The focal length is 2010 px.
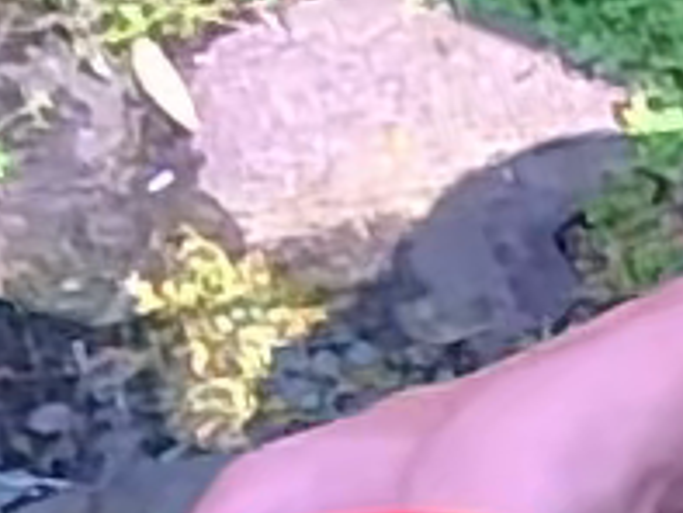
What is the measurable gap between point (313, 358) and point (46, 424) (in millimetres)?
80

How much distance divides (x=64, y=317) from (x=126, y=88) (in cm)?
8.1

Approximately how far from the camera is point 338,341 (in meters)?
0.600

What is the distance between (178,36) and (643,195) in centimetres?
16.0

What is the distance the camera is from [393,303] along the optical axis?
604mm

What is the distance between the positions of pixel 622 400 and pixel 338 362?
0.726ft

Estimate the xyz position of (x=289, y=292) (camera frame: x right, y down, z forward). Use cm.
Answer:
(-1.6, 1.1, 60.9)

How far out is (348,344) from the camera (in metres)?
0.599

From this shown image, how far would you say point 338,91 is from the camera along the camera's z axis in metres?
0.641

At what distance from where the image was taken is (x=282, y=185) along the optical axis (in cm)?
62.9

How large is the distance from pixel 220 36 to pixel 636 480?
0.310 meters

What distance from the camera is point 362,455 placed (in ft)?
1.298

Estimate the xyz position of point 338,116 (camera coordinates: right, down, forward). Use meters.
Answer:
(-0.001, -0.044, 0.639)

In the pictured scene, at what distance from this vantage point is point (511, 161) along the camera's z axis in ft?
2.041

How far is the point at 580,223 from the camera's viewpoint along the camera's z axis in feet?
2.010

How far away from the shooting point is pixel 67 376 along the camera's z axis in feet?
1.971

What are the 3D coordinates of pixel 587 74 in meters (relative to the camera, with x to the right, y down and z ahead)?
(0.078, -0.058, 0.634)
